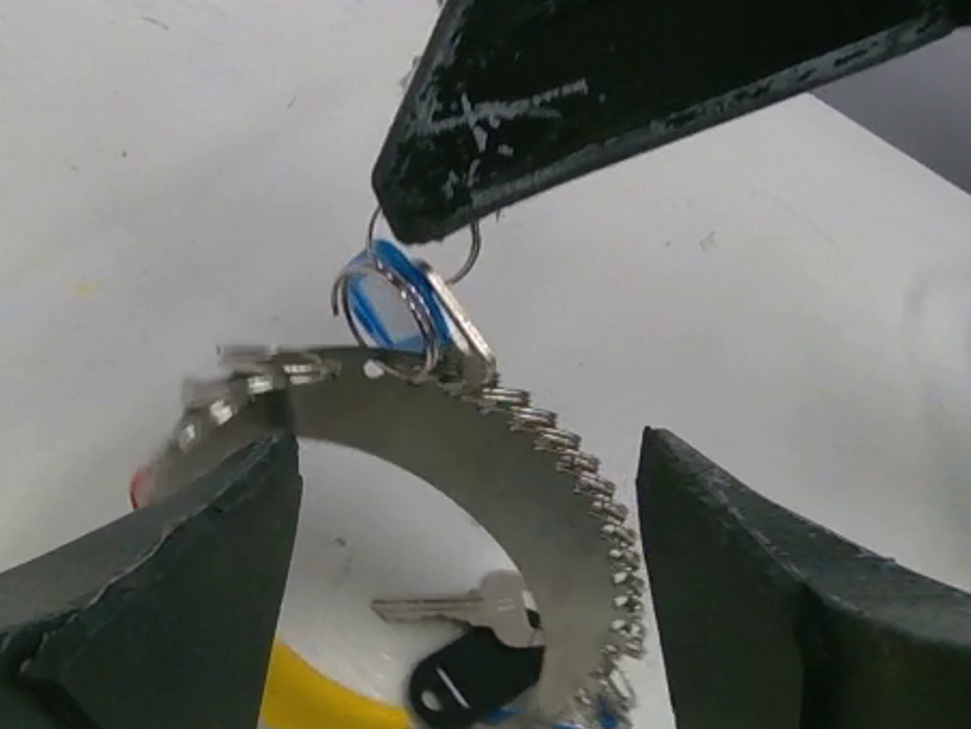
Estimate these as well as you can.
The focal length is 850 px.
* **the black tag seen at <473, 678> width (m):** 0.021
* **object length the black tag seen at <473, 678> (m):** 0.032
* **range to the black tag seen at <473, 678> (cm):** 22.6
